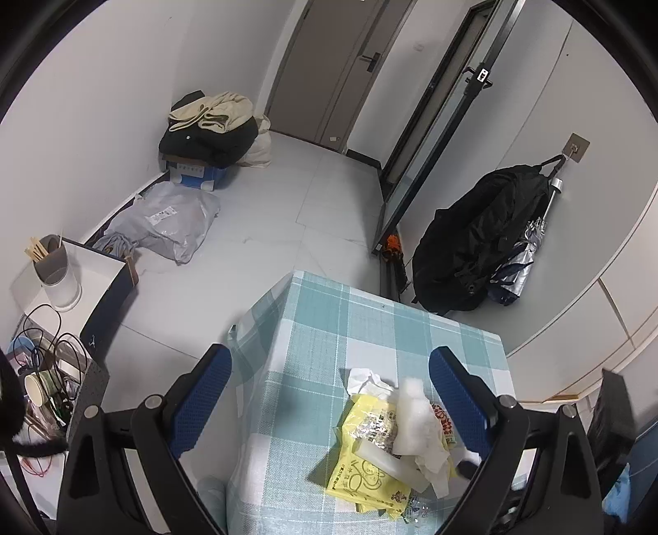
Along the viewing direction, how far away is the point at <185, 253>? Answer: Approximately 0.762 metres.
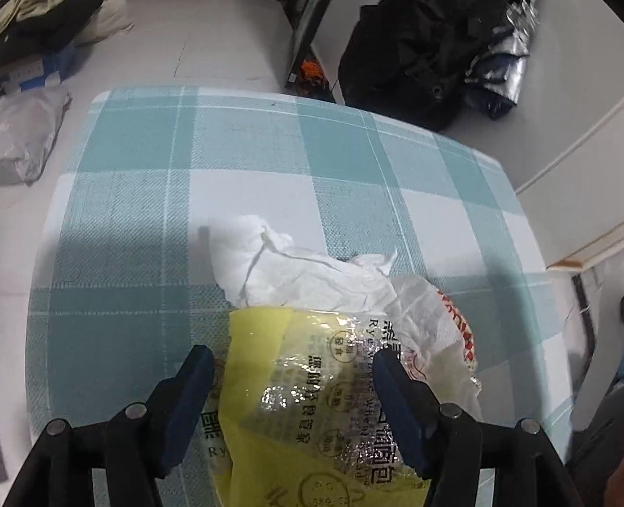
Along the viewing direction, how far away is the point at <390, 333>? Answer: Approximately 0.119 metres.
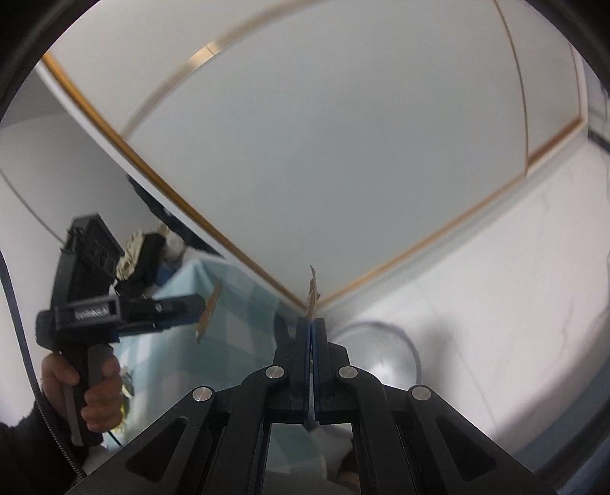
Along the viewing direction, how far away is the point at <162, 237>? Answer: Approximately 1.530 metres.
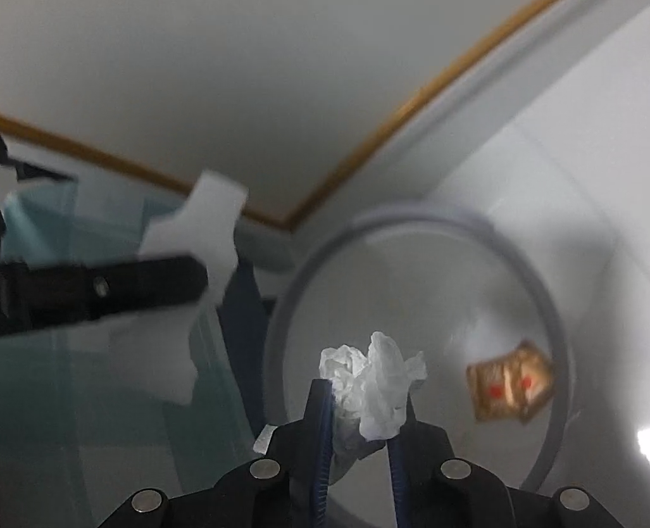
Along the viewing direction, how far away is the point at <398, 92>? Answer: Approximately 0.341 metres.
